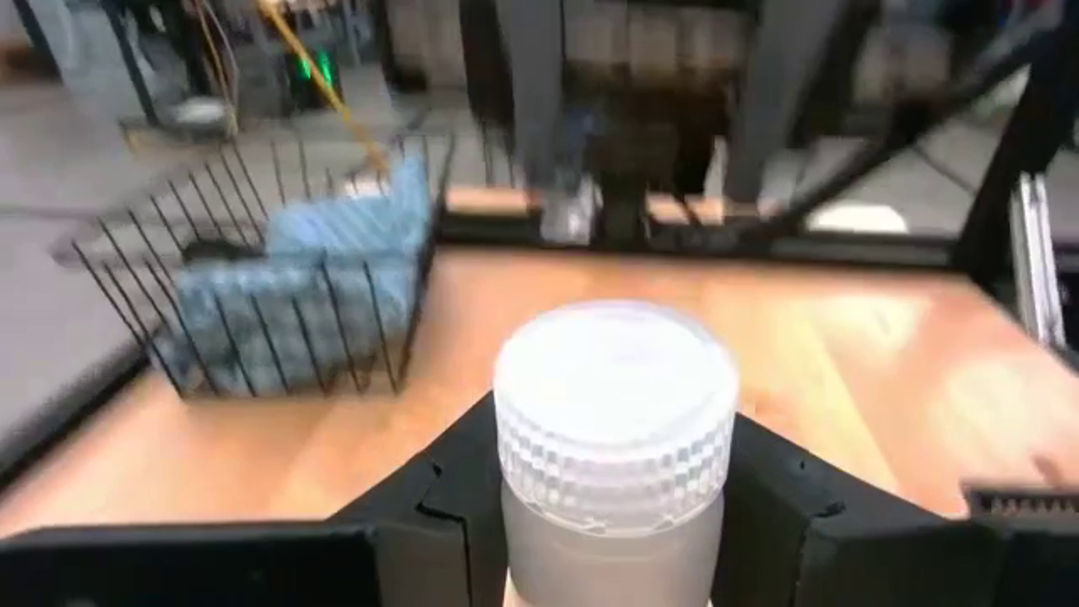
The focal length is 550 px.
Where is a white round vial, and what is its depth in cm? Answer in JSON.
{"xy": [616, 442], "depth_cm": 6.3}
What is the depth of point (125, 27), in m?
3.355
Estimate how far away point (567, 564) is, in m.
0.072
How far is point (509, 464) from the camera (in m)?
0.073
